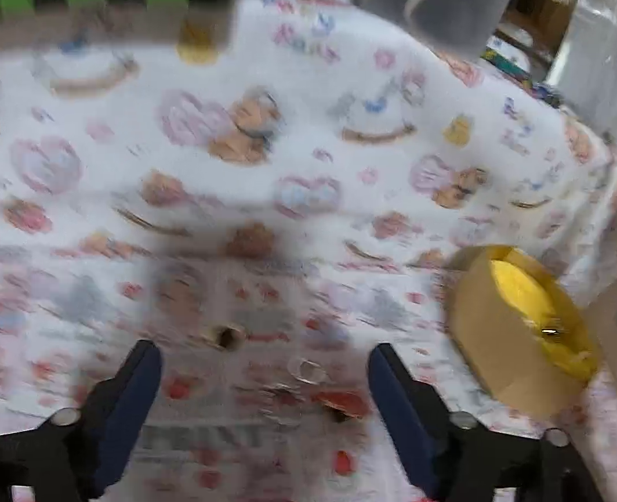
- Is the point at (537, 64) more remote from the camera than the point at (141, 158)? Return a boolean.
= True
- At what distance from the camera does the point at (379, 446) appear in millimeters? A rough figure will do. Digits only.
= 149
- How far away does the point at (564, 207) sit from the point where this was shot in millimeters? A rough figure will do. Digits only.
= 235
- Estimate depth: the point at (187, 103). [millimeters] A rough figure will do. Digits only.
= 130
